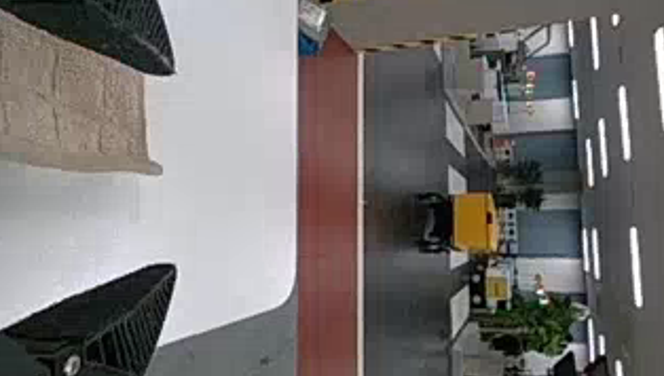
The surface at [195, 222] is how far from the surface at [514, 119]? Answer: 1412 centimetres
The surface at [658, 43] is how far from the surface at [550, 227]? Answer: 872 centimetres
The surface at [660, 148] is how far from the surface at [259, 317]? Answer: 594 centimetres
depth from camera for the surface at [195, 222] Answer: 35 centimetres
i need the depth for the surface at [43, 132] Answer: 23 centimetres
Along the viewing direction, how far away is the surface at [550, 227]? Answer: 1323 centimetres
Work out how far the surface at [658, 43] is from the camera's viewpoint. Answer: 536 centimetres
